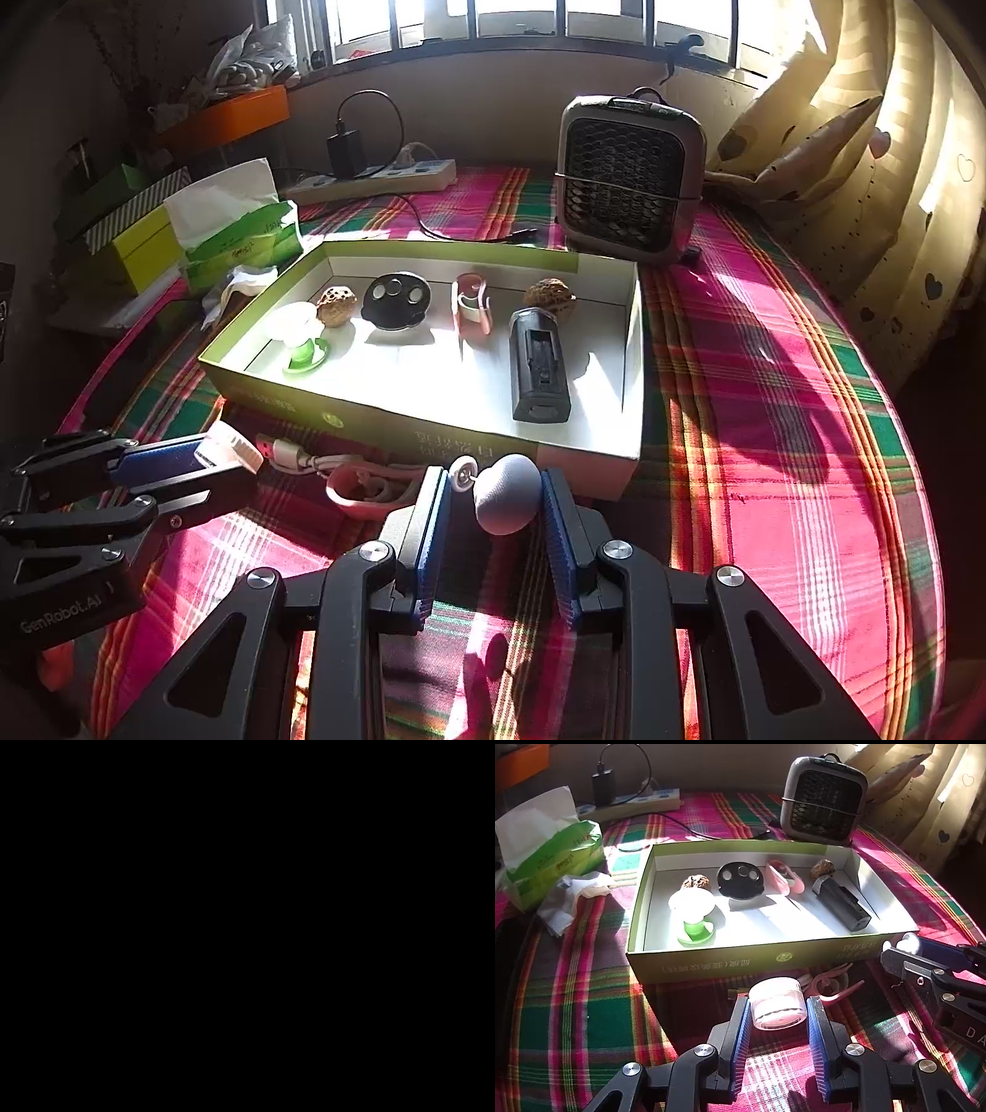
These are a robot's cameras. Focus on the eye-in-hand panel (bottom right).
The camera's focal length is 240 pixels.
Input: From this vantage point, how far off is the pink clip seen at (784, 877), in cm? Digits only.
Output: 24.9
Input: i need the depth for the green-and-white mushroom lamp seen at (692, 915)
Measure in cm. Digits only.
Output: 17.1
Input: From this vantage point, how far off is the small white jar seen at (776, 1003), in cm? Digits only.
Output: 10.9
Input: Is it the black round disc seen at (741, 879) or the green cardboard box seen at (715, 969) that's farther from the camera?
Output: black round disc
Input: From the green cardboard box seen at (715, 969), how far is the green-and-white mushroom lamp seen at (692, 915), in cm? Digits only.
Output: 4.6
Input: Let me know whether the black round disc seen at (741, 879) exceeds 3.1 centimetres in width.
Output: yes
